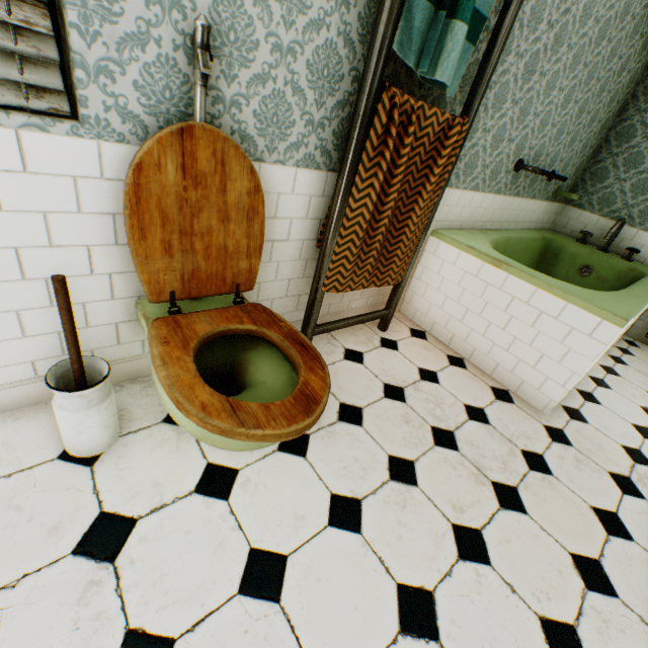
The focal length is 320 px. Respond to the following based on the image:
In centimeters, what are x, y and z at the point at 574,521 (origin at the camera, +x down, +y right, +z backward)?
(102, 130, -168)

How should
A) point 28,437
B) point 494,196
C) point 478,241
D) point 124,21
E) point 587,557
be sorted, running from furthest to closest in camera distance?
point 494,196, point 478,241, point 587,557, point 28,437, point 124,21

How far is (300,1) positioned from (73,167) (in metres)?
1.09

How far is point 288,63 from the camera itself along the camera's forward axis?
1.38m

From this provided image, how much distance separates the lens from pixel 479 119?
2369 millimetres

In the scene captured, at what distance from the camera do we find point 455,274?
2709 millimetres

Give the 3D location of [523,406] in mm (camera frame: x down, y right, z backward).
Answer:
(612, 1483, -2402)

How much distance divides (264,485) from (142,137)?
1505mm

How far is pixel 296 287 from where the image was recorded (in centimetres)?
216

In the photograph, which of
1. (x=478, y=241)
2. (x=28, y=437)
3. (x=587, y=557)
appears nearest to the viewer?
(x=28, y=437)

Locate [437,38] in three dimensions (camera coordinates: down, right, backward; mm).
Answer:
(-1335, 534, -1518)

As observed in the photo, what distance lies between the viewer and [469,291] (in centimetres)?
264

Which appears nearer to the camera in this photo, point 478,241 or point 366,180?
point 366,180

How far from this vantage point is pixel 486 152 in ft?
8.70

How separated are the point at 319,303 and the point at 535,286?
1.53 m

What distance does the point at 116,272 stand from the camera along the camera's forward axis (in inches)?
56.1

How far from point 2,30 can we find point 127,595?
5.70 ft

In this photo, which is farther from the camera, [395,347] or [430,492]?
[395,347]

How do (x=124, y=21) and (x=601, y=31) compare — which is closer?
(x=124, y=21)

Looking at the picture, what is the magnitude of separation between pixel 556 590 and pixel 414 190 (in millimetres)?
2110

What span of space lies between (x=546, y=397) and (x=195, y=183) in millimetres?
2612

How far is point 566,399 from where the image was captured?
2617mm

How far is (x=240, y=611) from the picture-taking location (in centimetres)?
108
